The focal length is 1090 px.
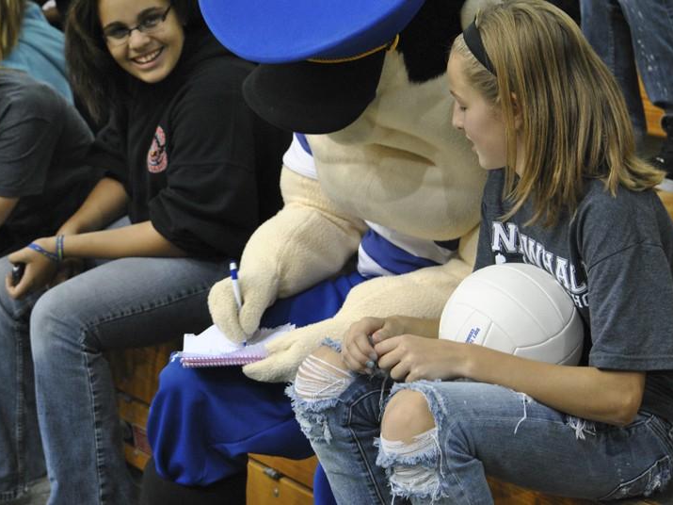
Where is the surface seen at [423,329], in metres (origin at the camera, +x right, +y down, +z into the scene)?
(0.14, 0.13, 1.78)

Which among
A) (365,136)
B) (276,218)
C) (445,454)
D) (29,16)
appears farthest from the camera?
(29,16)

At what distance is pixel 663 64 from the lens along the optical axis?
2.52 metres

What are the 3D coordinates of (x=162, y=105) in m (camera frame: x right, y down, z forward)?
(-0.39, -0.33, 2.44)

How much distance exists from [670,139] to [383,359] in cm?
123

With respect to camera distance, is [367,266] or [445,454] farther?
[367,266]

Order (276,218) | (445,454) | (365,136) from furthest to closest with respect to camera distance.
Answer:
(276,218), (365,136), (445,454)

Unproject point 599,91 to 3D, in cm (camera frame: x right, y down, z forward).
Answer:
(37, -22, 153)

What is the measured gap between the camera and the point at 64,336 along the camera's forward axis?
90.0 inches

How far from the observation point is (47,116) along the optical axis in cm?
270

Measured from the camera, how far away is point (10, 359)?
101 inches

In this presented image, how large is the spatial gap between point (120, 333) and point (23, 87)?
79 centimetres

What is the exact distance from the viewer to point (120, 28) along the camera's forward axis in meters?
2.36

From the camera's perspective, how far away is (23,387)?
8.53 ft

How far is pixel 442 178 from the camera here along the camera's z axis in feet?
5.94

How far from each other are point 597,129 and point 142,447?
1640 mm

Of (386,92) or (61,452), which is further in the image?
(61,452)

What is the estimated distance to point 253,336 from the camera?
2029 mm

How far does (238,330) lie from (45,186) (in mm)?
1017

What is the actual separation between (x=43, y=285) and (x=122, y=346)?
1.01ft

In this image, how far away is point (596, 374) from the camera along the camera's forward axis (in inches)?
59.3

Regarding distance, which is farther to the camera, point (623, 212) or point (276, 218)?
point (276, 218)

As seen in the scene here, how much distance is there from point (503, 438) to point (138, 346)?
110 centimetres
